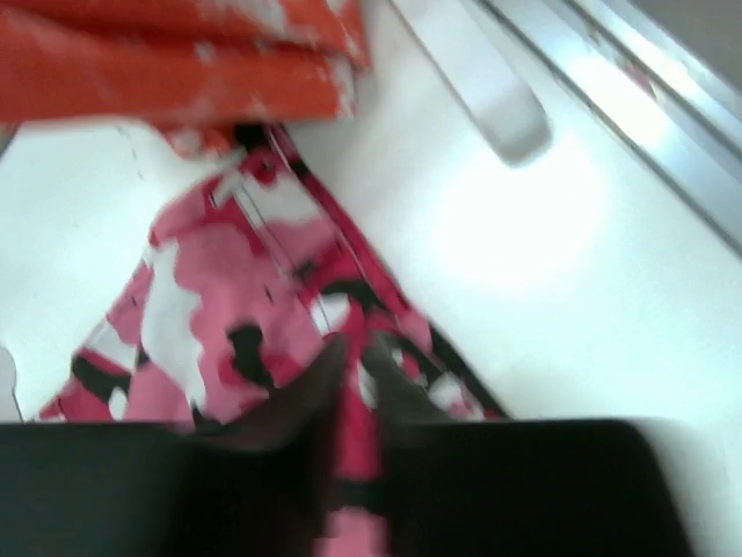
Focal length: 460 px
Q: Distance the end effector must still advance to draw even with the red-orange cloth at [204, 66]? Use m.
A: 0.125 metres
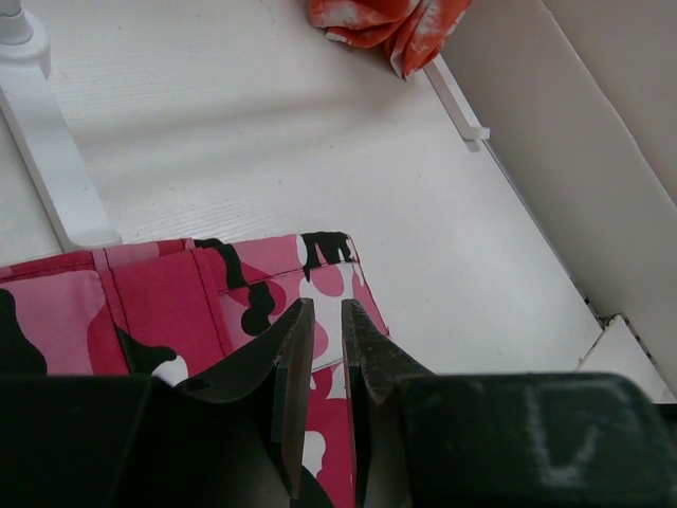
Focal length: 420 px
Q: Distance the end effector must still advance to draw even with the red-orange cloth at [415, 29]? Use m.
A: 0.433 metres
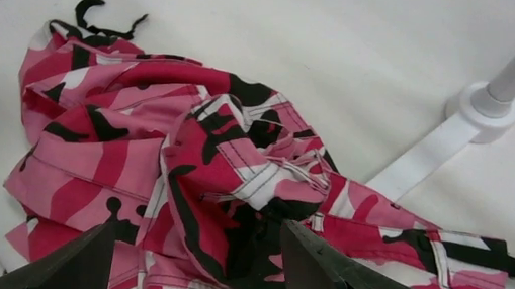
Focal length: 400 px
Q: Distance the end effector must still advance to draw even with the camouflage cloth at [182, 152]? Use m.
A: 0.099 metres
